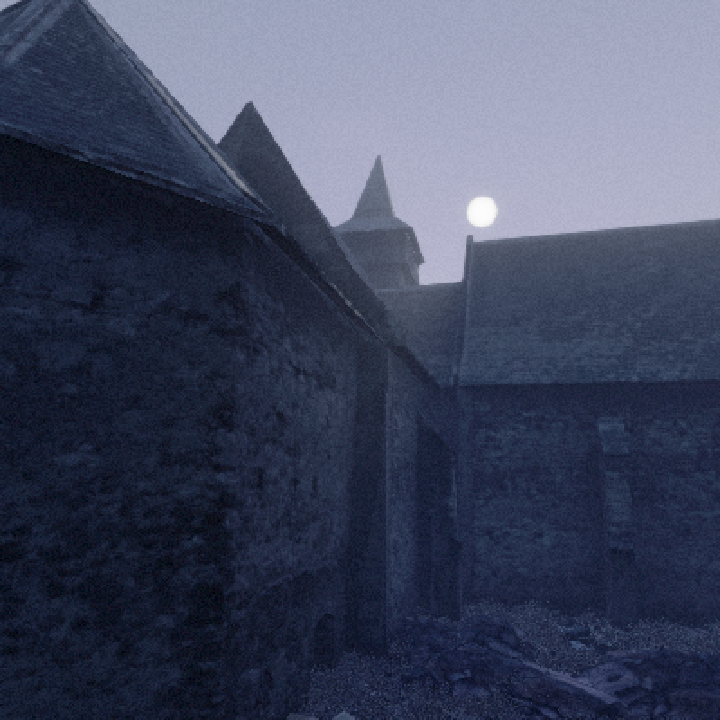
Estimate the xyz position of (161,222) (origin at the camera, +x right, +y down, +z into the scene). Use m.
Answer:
(-2.41, -1.65, 6.96)

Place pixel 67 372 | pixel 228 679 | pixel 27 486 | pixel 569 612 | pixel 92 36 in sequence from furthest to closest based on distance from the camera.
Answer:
pixel 569 612 → pixel 92 36 → pixel 228 679 → pixel 67 372 → pixel 27 486

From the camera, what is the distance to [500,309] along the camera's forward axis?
20.7 m

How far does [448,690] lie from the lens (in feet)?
31.2

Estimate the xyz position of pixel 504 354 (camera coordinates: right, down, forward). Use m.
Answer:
(4.70, -0.15, 19.11)

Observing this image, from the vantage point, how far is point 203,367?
274 inches

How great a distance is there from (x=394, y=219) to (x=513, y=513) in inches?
616

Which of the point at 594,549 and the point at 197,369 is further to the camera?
the point at 594,549

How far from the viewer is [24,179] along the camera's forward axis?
6176 mm

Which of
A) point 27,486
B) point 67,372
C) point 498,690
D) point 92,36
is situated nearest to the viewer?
point 27,486

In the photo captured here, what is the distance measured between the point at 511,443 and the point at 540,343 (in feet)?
11.6

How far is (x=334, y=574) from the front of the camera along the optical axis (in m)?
11.1

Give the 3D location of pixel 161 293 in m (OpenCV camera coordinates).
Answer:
(-2.37, -0.79, 6.82)

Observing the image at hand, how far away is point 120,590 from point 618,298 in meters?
18.3

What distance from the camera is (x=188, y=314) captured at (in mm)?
6960

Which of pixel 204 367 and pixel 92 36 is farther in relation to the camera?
pixel 92 36

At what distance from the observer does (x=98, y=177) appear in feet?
21.7

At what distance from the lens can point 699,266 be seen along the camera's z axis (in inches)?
787

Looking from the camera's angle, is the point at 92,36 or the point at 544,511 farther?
the point at 544,511

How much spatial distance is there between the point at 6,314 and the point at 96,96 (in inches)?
132

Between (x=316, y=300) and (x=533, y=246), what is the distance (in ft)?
48.0

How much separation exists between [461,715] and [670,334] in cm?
1408

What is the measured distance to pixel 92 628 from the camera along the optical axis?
5.81m
